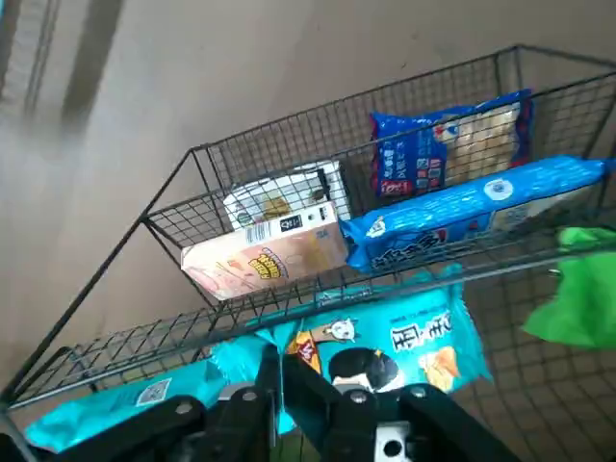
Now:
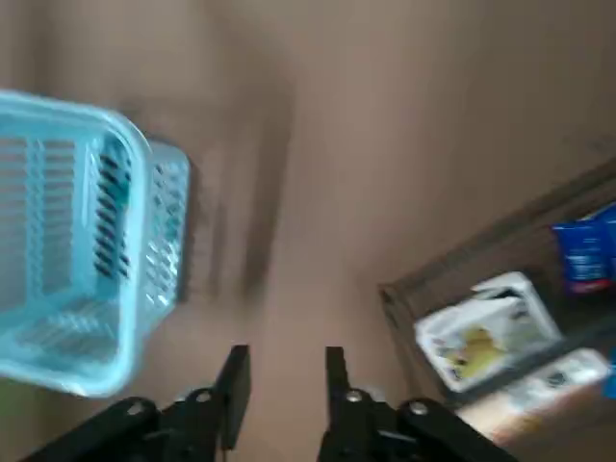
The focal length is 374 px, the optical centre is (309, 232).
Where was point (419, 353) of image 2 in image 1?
[229, 222]
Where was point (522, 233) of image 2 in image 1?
[353, 124]
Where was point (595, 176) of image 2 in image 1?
[432, 83]
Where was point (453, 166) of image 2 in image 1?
[303, 33]
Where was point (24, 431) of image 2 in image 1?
out of view
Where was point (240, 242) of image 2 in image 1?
[67, 57]
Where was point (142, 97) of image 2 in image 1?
out of view
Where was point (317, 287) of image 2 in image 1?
[143, 130]
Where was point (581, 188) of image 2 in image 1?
[417, 91]
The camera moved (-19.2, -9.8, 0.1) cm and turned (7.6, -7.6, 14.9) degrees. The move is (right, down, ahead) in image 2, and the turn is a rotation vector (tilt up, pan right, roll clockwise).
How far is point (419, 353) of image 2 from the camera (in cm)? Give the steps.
Match in image 1: (229, 222)
Lens distortion: small
Without the rotation = (229, 222) rotated by (-7.6, 7.6, -14.9) degrees = (285, 285)
Disparity in x = 285 - 419 = -134 px
Pixels from centre = 285 - 309 = -24 px
Depth = (focal length * move right - pixels from centre * move ahead) / disparity = (374 * (-19.2) - (-24) * 0.1) / (-134) = (-7180.8 - (-2.4)) / (-134) = -7178.4 / (-134) = 53.6 cm
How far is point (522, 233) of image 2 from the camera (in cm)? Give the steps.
Match in image 1: (353, 124)
Lens distortion: small
Without the rotation = (353, 124) rotated by (-7.6, 7.6, -14.9) degrees = (379, 160)
Disparity in x = 379 - 522 = -143 px
Pixels from centre = 379 - 309 = 70 px
Depth = (focal length * move right - pixels from centre * move ahead) / disparity = (374 * (-19.2) - 70 * 0.1) / (-143) = (-7180.8 - 7) / (-143) = -7187.8 / (-143) = 50.3 cm
